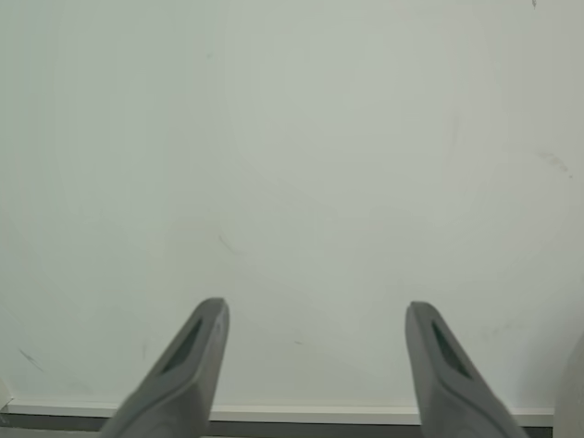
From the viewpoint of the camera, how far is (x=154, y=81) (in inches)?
23.78

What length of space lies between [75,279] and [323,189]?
0.453 m

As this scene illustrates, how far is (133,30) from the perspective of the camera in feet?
1.935

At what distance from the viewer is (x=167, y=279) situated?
0.704 meters

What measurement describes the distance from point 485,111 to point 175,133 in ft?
1.263

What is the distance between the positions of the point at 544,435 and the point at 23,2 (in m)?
0.924

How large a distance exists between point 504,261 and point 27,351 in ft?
2.810

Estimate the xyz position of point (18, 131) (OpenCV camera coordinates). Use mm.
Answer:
(-395, -123, 687)

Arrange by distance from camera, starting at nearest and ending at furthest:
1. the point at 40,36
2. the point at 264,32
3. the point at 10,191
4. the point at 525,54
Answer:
the point at 525,54 → the point at 264,32 → the point at 40,36 → the point at 10,191

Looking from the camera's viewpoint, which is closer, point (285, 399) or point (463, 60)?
point (463, 60)

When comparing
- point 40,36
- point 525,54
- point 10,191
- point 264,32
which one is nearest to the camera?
point 525,54

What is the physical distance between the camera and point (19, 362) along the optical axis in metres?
0.871

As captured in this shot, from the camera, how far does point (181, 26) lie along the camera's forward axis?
572 millimetres

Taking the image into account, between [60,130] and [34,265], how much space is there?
0.250 meters

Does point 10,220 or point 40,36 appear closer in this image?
point 40,36

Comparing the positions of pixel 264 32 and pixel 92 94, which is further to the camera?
pixel 92 94

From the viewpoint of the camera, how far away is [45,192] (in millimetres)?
709

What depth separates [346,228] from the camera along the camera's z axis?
1.956ft

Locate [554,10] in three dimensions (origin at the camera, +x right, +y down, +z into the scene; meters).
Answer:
(0.262, -0.208, 0.459)

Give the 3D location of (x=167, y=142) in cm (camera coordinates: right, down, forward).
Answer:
(-16.6, -10.0, 62.7)

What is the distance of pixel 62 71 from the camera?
0.635 meters

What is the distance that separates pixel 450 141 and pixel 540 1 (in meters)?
0.158

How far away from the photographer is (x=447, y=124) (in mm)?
522
